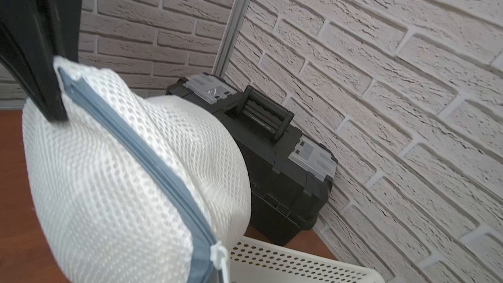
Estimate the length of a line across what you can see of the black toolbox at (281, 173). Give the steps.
Real size: about 39.5 cm
Endpoints: (222, 80), (314, 224)
Size in pixels = sqrt((314 - 222)^2 + (224 - 80)^2) = 171 px
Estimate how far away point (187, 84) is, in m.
0.52
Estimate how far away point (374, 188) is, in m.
0.54
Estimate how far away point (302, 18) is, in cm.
62.2
